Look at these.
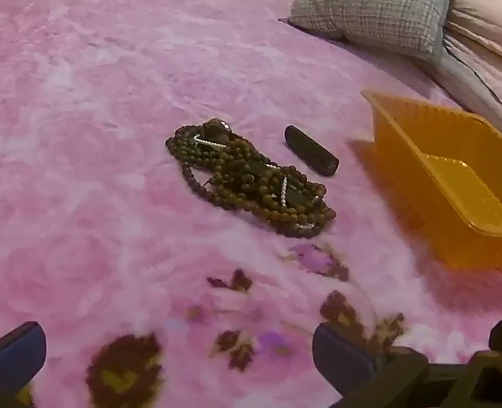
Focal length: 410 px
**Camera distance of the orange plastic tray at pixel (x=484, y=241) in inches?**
11.7 inches.

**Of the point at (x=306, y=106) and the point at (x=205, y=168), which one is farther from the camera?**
The point at (x=306, y=106).

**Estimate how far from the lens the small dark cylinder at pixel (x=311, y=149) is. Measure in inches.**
17.0 inches.

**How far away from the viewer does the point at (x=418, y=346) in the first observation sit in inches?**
10.0 inches.

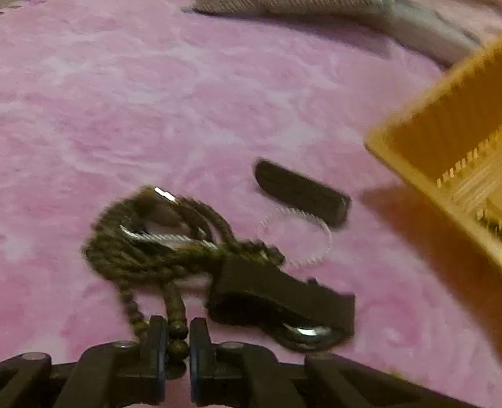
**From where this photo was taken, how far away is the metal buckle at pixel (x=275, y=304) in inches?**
7.4 inches.

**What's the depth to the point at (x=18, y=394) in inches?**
2.5 inches.

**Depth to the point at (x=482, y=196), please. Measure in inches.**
11.1 inches.

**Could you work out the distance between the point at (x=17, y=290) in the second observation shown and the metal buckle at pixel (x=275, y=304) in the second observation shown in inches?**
5.8 inches.

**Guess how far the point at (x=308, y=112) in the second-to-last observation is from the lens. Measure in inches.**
21.3 inches.

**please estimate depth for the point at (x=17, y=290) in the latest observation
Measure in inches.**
8.1 inches.

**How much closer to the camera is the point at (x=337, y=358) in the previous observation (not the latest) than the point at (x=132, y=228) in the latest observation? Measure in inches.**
4.9 inches.

